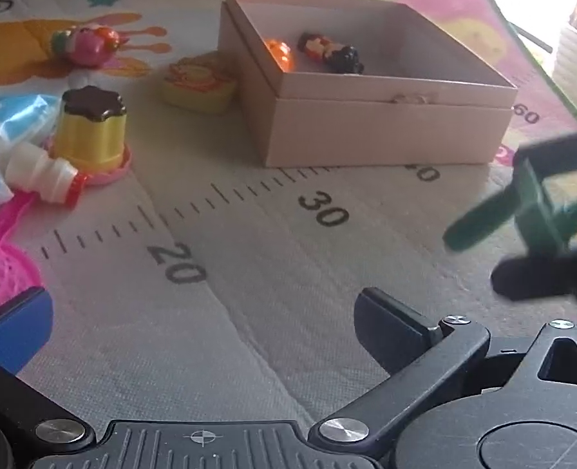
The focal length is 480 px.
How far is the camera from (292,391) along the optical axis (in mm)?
201

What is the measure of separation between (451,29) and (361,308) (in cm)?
51.9

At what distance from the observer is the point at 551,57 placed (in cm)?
173.1

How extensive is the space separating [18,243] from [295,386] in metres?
0.16

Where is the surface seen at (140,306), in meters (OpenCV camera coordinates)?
(-0.067, 0.034, 0.215)

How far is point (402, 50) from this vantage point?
0.48m

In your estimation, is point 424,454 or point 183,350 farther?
point 183,350

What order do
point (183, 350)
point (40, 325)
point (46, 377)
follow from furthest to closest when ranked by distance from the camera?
point (183, 350) > point (46, 377) > point (40, 325)

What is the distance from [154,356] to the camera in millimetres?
198

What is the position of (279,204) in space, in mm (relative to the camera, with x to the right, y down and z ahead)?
(-6, -18, 292)

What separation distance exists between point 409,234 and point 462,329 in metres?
0.20

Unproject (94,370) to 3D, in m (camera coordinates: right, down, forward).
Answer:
(-0.078, 0.059, 0.184)

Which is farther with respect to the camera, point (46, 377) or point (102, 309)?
point (102, 309)

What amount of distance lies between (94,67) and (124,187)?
0.548 feet

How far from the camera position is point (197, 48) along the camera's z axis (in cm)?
44.1

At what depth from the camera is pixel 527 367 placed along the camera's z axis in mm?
84

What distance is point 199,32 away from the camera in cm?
47.7

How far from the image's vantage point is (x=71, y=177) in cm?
24.0

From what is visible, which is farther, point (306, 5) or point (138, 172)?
point (306, 5)

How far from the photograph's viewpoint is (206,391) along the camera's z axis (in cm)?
19.1

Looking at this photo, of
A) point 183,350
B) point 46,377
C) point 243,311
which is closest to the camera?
point 46,377

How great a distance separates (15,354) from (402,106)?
281 millimetres

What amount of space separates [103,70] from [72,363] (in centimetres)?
28.3
